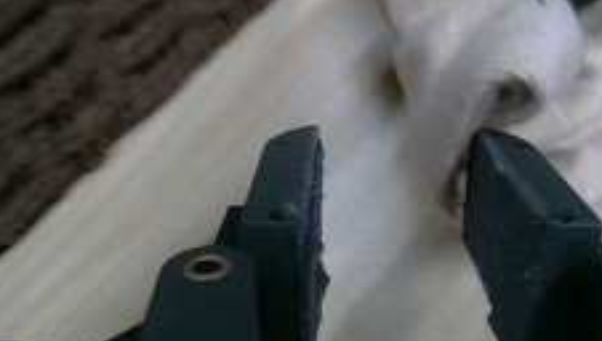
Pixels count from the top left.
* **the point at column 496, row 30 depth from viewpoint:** 4.0 inches.
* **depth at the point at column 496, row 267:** 3.4 inches.
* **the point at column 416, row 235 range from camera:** 5.4 inches.
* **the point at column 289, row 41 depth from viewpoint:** 6.7 inches.
